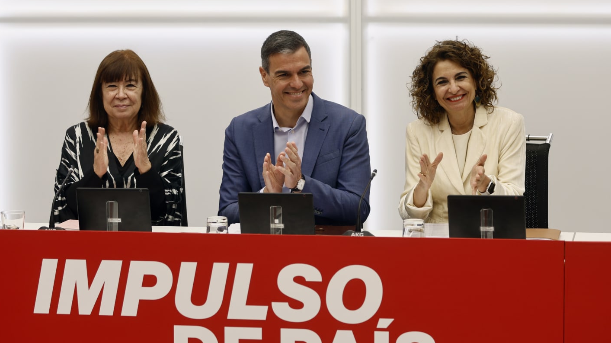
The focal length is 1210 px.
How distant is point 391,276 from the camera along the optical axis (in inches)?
134

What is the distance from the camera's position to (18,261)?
144 inches

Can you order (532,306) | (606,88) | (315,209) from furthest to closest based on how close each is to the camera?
1. (606,88)
2. (315,209)
3. (532,306)

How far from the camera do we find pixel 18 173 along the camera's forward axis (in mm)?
8890

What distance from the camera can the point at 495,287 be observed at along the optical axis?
3312 millimetres

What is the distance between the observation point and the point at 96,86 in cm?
595

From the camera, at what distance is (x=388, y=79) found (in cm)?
836

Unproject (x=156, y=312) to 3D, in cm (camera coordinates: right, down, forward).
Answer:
(-44, 41, 352)

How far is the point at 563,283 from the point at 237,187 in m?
2.55

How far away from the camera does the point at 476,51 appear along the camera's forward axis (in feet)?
18.5

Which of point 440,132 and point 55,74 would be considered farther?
point 55,74

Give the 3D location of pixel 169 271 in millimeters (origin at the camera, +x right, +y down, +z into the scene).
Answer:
(-400, 295, 3547)

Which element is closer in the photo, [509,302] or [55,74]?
[509,302]

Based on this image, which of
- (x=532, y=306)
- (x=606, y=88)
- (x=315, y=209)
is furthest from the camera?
(x=606, y=88)

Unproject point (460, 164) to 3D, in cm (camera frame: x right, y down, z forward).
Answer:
(72, -3, 562)

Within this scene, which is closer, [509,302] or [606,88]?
[509,302]

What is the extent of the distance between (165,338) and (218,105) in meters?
5.13

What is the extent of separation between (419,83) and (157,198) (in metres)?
1.40

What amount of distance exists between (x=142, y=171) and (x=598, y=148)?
3.80 meters

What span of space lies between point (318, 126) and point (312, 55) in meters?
2.90

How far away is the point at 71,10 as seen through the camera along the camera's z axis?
8516 mm

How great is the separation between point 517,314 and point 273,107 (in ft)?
8.81

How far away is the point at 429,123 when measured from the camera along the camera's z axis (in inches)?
230
